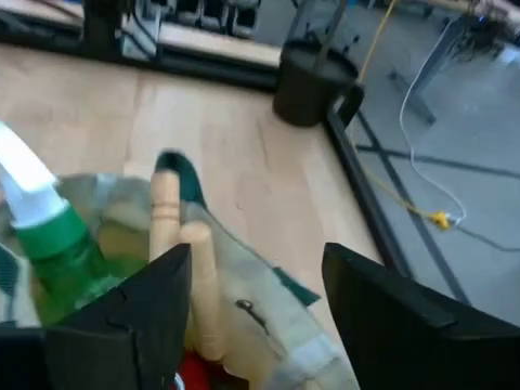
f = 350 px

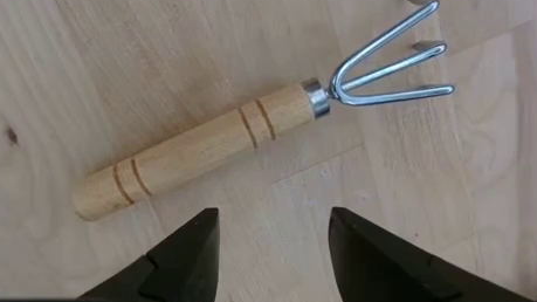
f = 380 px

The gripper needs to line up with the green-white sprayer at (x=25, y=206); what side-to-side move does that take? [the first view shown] left 0.101 m
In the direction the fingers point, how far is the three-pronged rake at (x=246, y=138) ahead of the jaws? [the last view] roughly 0.029 m
